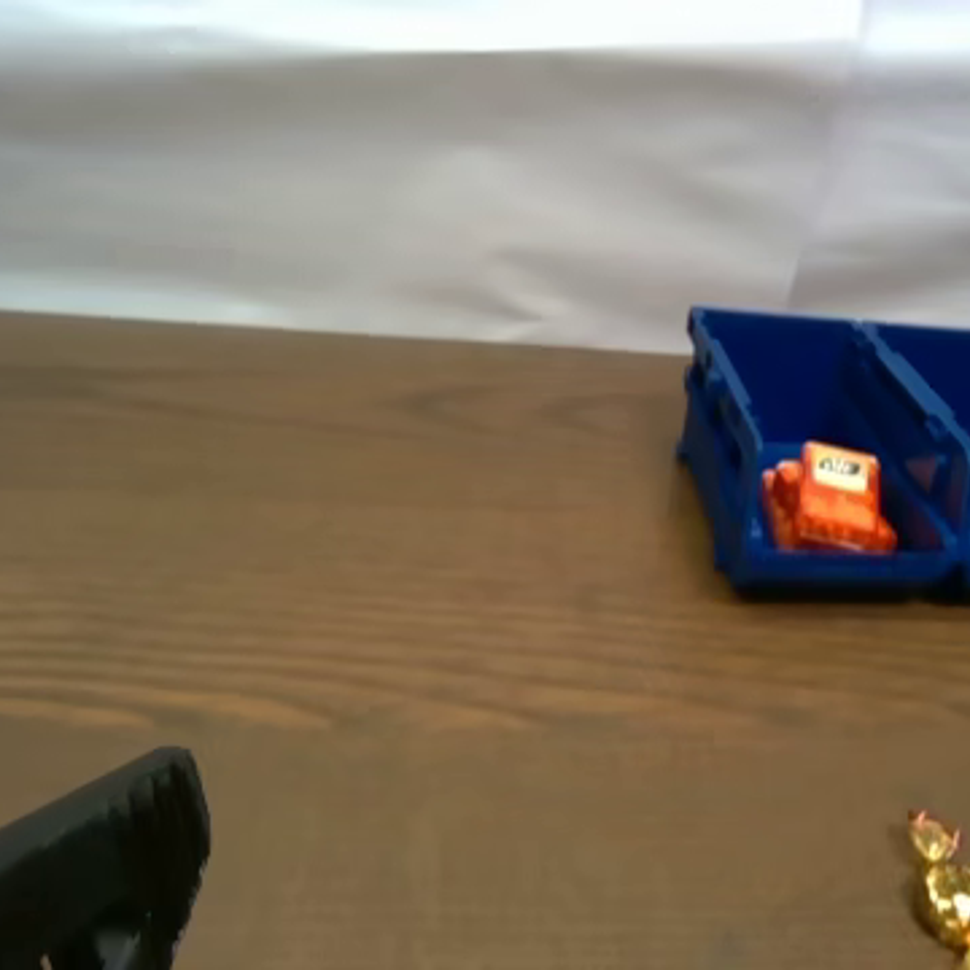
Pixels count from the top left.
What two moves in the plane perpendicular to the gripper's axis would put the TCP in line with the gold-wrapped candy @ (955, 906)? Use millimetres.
right: 99; down: 161
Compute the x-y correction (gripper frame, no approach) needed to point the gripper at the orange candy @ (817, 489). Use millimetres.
right: 76; down: 105
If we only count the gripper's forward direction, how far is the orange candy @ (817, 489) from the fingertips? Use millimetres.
291
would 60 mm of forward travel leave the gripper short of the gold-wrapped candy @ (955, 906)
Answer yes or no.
Yes
